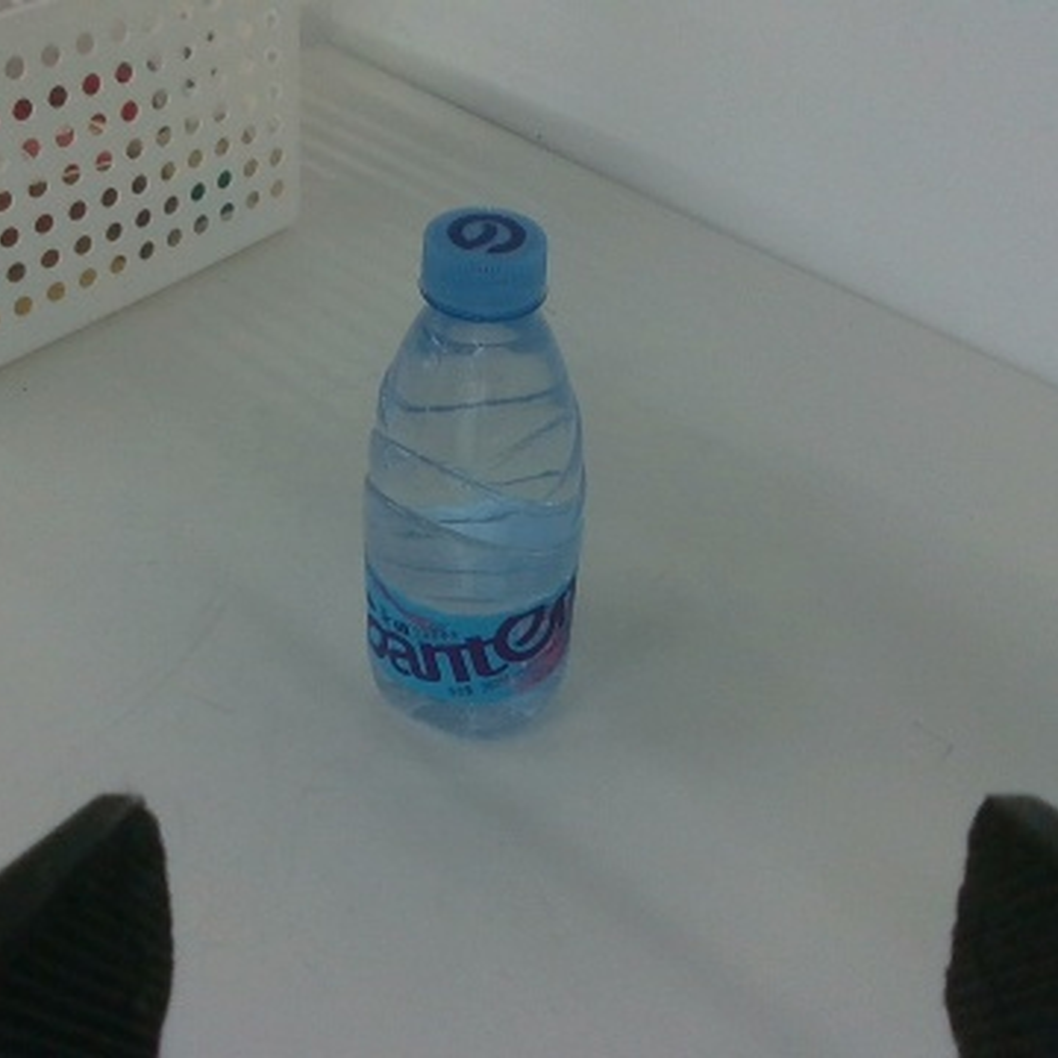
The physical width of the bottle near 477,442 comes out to 58 mm.
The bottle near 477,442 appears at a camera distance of 338 mm.
